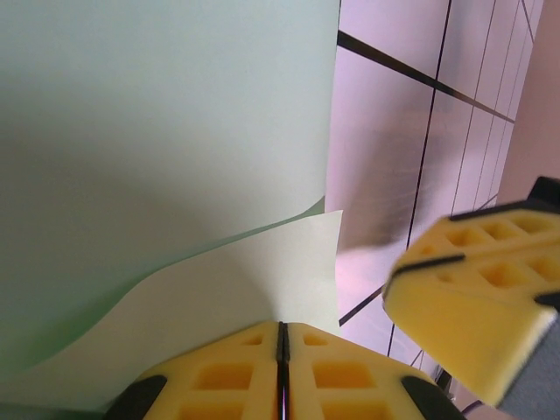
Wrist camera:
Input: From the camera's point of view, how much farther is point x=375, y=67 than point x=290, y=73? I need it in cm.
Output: About 3.4 centimetres
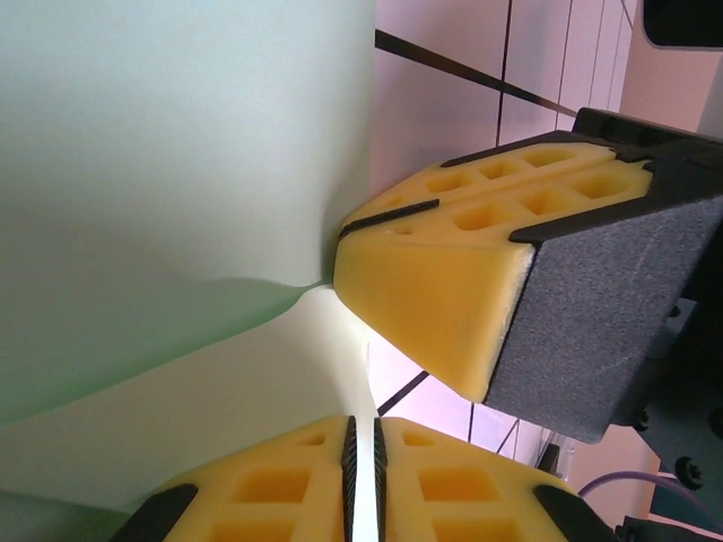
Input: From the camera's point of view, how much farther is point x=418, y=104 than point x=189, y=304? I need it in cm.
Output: About 5.0 centimetres
